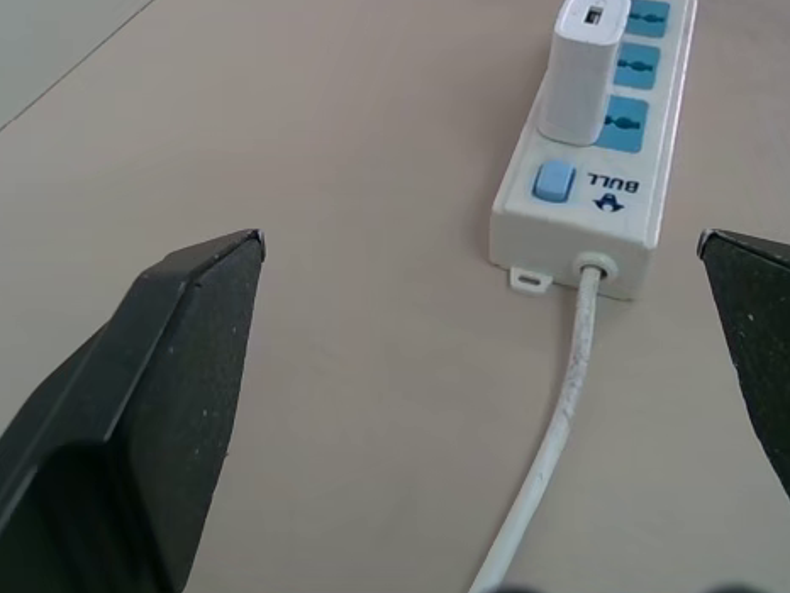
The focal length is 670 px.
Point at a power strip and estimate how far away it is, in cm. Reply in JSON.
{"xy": [577, 205], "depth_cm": 22.3}
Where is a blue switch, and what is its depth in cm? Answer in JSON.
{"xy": [638, 58], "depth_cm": 27.1}
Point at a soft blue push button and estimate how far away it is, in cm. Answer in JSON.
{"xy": [555, 180], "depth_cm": 22.6}
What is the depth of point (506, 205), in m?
0.22
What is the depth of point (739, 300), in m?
0.09
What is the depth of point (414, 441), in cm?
20.3
